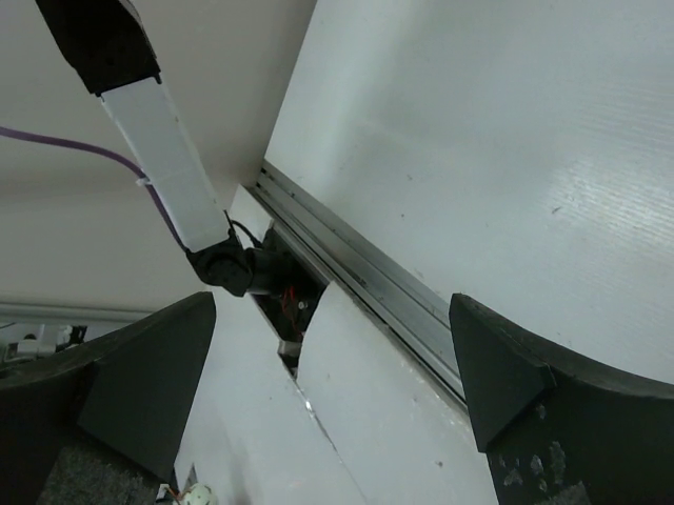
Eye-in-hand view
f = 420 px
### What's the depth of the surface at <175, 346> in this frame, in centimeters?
11.5 cm

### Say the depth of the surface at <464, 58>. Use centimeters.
39.1 cm

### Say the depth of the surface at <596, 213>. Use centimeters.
27.3 cm

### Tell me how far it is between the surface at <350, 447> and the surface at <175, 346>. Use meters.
0.365 m

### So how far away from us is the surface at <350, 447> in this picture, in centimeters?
42.9 cm

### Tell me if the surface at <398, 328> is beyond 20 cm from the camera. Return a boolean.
true

